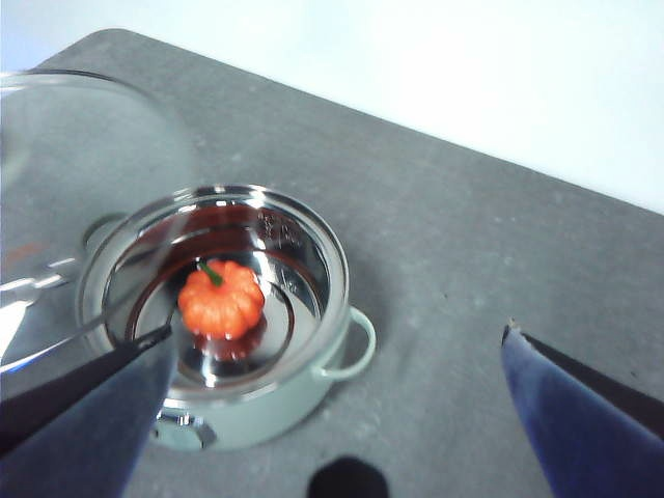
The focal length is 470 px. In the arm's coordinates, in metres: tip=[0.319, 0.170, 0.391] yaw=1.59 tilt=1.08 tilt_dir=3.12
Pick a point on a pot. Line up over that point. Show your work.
Pot: at (259, 406)
Spot straight below the gripper: below the picture
Offset right in the picture ≈ -0.038 m
Offset up in the picture ≈ 0.081 m
Picture right, in the arm's axes = (cos(yaw), sin(yaw)) = (cos(1.59), sin(1.59)) = (-0.019, 1.000)
Picture up, in the arm's axes = (-sin(yaw), cos(yaw)) = (-1.000, -0.019)
Move = offset right × picture right + offset up × picture up = -0.038 × (-0.019, 1.000) + 0.081 × (-1.000, -0.019) = (-0.080, -0.040) m
Goal = tip + move = (0.319, 0.170) + (-0.080, -0.040) = (0.239, 0.130) m
Distance to move = √((-0.080)² + (-0.040)²) = 0.089 m
Lined up already (within 0.02 m)? 0.089 ≥ 0.02, so no
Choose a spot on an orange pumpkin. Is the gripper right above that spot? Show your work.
Orange pumpkin: at (221, 300)
Spot straight below the gripper: below the picture
Offset right in the picture ≈ -0.087 m
Offset up in the picture ≈ 0.185 m
Picture right, in the arm's axes = (cos(yaw), sin(yaw)) = (cos(1.59), sin(1.59)) = (-0.019, 1.000)
Picture up, in the arm's axes = (-sin(yaw), cos(yaw)) = (-1.000, -0.019)
Move = offset right × picture right + offset up × picture up = -0.087 × (-0.019, 1.000) + 0.185 × (-1.000, -0.019) = (-0.183, -0.091) m
Goal = tip + move = (0.319, 0.170) + (-0.183, -0.091) = (0.136, 0.079) m
Distance to move = √((-0.183)² + (-0.091)²) = 0.204 m
Lined up (within 0.02 m)? 0.204 ≥ 0.02, so no
